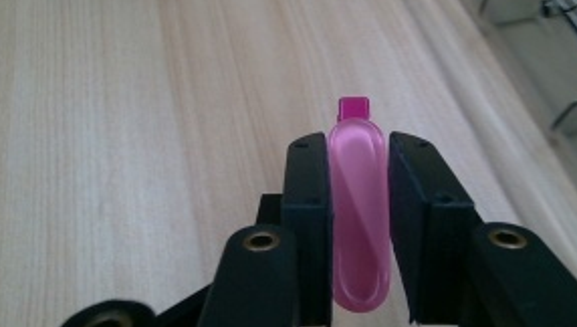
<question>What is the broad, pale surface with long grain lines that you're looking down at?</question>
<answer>A wood-grain surface</answer>
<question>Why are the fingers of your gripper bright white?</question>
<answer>The gripper's fingers aren't white; they are black.</answer>
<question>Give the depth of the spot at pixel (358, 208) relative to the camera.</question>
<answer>about 9 cm</answer>
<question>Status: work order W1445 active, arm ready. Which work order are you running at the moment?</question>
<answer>I'm running work order W1445.</answer>
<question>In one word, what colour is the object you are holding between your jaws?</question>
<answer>Pink</answer>
